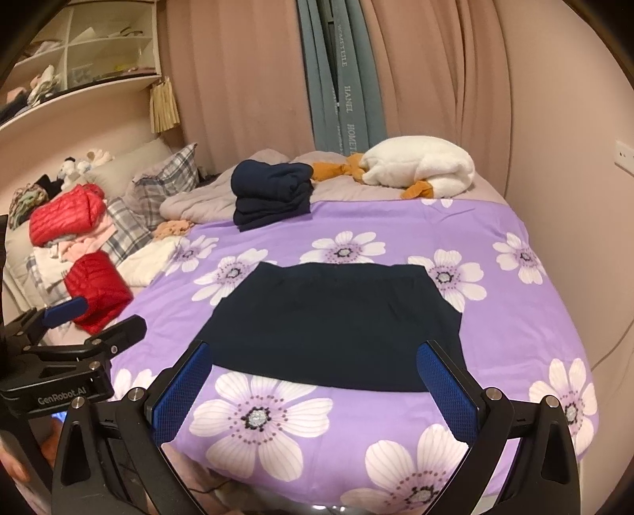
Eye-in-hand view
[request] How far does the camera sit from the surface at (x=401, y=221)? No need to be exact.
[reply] 78 centimetres
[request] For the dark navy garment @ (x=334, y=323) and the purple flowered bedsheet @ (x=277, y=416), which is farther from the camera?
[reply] the dark navy garment
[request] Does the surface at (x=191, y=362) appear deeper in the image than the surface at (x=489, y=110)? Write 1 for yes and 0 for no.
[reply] 0
